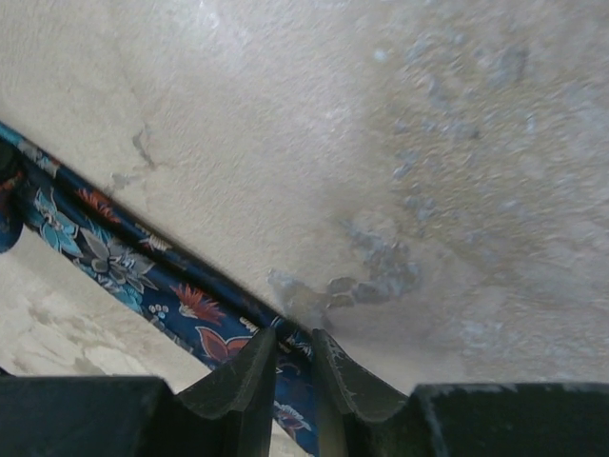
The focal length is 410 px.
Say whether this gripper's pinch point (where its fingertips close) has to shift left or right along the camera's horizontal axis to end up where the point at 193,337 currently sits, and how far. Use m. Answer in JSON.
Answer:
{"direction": "left", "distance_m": 0.040}

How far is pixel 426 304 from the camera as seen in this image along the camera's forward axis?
0.439 ft

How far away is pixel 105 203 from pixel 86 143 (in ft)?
0.08

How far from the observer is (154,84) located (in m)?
0.12

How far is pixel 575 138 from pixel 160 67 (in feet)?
0.36

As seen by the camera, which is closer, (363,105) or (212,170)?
(363,105)

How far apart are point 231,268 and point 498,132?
100mm

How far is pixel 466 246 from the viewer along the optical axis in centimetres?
11.8

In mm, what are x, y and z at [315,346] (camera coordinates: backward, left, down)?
(-118, -3, 34)

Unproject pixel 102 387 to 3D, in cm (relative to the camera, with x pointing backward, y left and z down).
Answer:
(-3.4, 1.7, 1.3)

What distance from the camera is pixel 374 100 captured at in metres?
0.10

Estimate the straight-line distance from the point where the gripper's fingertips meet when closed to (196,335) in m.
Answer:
0.04

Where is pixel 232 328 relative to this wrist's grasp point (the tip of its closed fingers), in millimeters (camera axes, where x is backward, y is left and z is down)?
(-10, 22, 0)

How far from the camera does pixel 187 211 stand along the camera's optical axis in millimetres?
147

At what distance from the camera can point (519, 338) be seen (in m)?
0.13

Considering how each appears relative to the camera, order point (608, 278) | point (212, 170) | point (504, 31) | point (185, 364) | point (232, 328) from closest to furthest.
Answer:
point (504, 31) → point (608, 278) → point (212, 170) → point (232, 328) → point (185, 364)

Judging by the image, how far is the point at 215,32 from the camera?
4.32 inches

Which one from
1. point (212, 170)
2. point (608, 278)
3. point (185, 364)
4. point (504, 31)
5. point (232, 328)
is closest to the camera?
point (504, 31)

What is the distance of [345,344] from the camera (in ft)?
0.51

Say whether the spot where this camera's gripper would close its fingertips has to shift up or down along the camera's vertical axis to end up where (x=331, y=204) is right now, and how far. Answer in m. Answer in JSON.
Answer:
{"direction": "up", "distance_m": 0.045}

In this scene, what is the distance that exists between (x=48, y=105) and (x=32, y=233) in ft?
0.24

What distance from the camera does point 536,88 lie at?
0.09 m

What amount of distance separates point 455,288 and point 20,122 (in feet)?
0.54

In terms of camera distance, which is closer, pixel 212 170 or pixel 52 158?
pixel 212 170

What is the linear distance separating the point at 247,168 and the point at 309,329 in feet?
0.22

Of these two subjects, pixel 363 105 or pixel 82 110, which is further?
pixel 82 110

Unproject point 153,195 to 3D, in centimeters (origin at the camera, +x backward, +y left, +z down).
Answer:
(-14.9, 5.5, -1.2)
